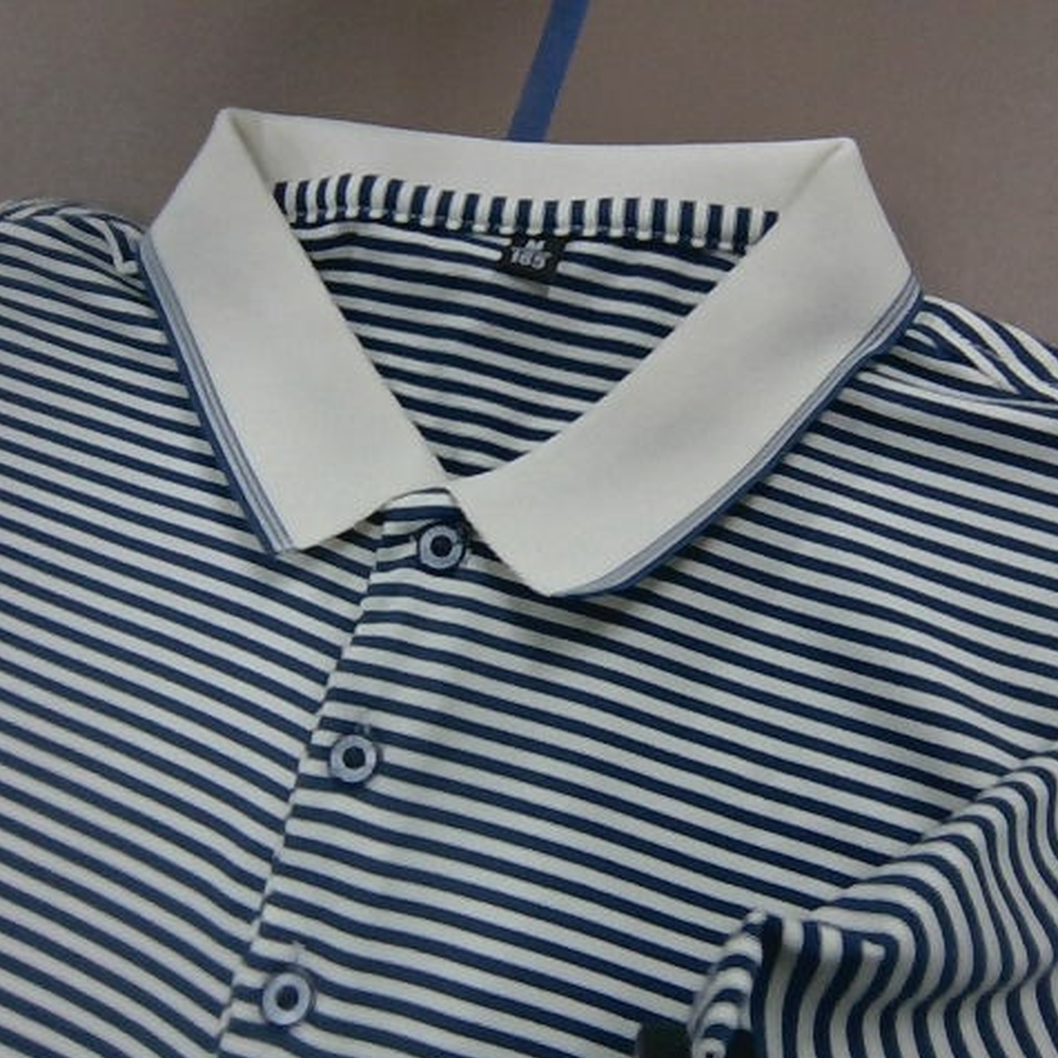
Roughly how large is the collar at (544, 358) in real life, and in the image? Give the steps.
True size ≈ 16.5 cm
Opposite edges: (174, 341), (848, 373)
Size in the image = √((848 - 174)² + (373 - 341)²) = 675 px
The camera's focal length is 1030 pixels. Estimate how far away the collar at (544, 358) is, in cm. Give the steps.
Distance from the camera = focal length · true size / size in the image = 1030 · 16.5 / 675 = 25.2 cm
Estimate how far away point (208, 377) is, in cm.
25.4
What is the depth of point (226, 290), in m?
0.259
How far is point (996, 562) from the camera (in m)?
0.225
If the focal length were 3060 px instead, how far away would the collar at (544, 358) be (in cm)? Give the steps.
Distance from the camera = focal length · true size / size in the image = 3060 · 16.5 / 675 = 74.8 cm
